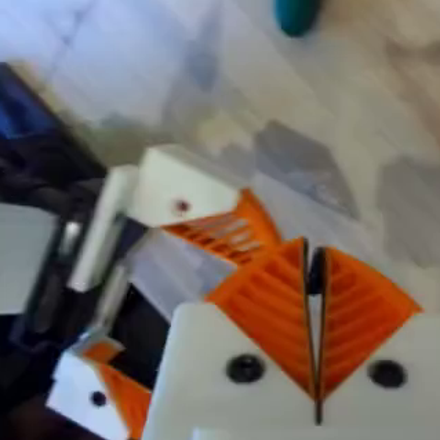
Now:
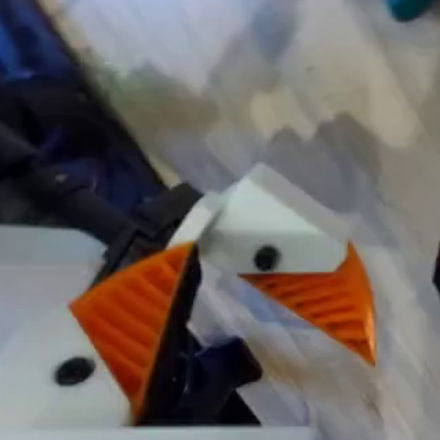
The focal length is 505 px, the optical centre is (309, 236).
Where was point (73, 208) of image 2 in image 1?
[30, 201]
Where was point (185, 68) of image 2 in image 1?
[142, 110]
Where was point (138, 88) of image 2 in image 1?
[110, 134]
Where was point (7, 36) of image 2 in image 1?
[4, 111]
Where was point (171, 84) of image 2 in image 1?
[133, 125]
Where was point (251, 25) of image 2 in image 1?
[186, 65]
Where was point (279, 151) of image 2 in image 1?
[226, 164]
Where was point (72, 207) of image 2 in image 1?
[29, 201]
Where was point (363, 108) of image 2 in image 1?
[285, 114]
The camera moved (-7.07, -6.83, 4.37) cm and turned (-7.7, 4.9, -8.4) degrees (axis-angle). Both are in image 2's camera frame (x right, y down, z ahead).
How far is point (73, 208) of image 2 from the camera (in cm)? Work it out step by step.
Same point in image 1: (30, 201)
Lens distortion: small
With the camera's turn undone = (30, 201) rotated by (7.7, -4.9, 8.4) degrees = (-23, 81)
Disparity in y = 81 - 208 = -127 px
Pixels from centre = 81 - 236 = -155 px
Depth = (focal length * move down - pixels from centre * move ahead) / disparity = (505 * (-6.83) - (-155) * 4.37) / (-127) = (-3449.15 - (-677.35)) / (-127) = -2771.8 / (-127) = 21.8 cm
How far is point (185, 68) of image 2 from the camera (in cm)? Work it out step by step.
Same point in image 1: (142, 110)
Lens distortion: small
With the camera's turn undone = (142, 110) rotated by (7.7, -4.9, 8.4) degrees = (111, 1)
Disparity in x = 111 - 185 = -74 px
Pixels from centre = 111 - 309 = -198 px
Depth = (focal length * move right - pixels from centre * move ahead) / disparity = (505 * (-7.07) - (-198) * 4.37) / (-74) = (-3570.35 - (-865.26)) / (-74) = -2705.09 / (-74) = 36.6 cm
